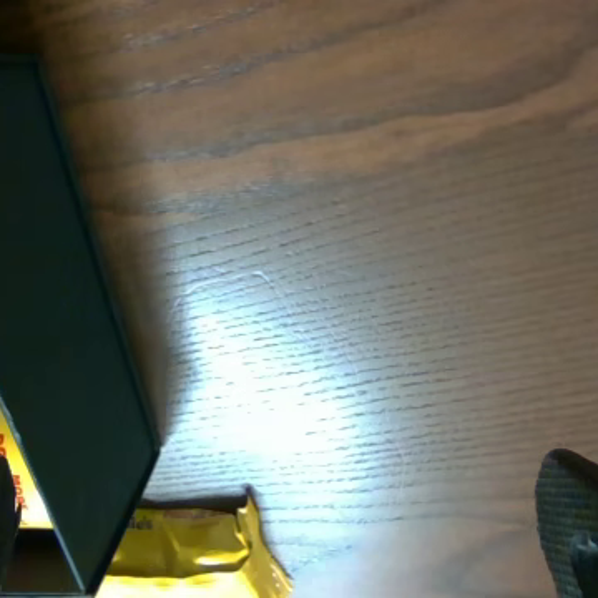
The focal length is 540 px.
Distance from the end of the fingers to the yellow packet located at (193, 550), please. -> The yellow packet located at (193, 550) is 7.3 in away.
